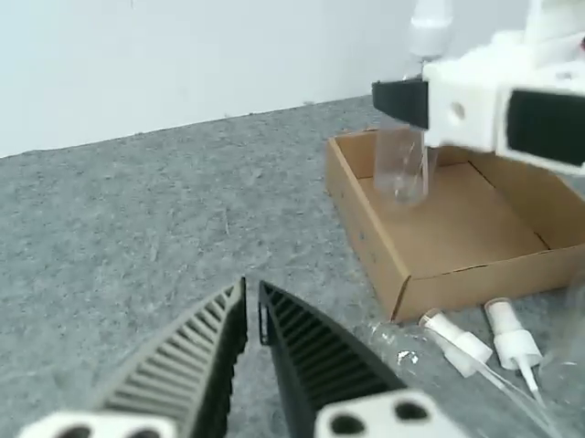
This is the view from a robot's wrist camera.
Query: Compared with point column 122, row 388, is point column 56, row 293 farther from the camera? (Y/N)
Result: Y.
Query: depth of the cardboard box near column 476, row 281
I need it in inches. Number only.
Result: 10.2
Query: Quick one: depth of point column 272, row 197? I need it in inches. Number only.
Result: 13.7
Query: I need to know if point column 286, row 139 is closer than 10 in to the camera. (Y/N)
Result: N.
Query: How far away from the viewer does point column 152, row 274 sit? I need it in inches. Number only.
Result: 11.4
